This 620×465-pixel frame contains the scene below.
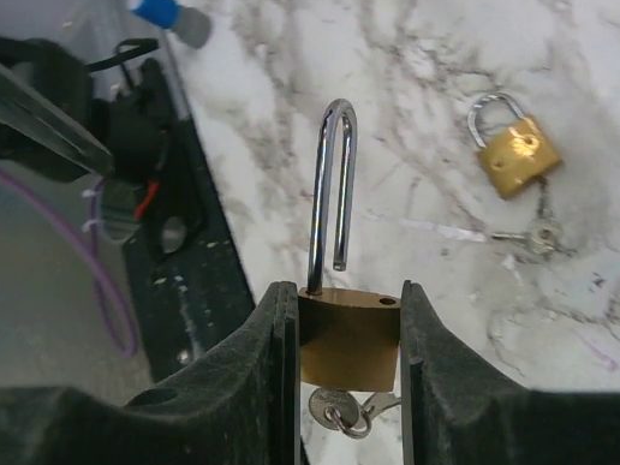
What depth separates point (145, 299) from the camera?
0.469 m

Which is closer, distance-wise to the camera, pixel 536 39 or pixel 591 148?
pixel 591 148

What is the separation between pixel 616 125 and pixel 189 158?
33.9 cm

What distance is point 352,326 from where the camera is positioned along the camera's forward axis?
0.140m

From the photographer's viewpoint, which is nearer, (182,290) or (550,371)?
(550,371)

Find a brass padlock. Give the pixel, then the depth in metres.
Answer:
[347,338], 0.141 metres

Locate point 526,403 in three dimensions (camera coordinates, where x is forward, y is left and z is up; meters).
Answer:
(0.032, -0.014, -0.011)

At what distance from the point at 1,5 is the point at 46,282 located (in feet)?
1.069

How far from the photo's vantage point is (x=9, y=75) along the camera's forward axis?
0.100 metres

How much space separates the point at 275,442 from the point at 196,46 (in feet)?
1.472

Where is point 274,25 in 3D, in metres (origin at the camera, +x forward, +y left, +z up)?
(0.420, 0.027, 0.165)

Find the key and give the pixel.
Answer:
[341, 410]

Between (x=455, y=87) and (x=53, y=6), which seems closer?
(x=455, y=87)

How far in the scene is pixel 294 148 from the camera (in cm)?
38.5

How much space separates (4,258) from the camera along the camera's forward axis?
2.197 feet

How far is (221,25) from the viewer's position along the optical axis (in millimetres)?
466

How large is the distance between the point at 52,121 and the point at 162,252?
1.197ft

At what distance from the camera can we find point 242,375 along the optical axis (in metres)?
0.085

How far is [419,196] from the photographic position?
1.018 feet
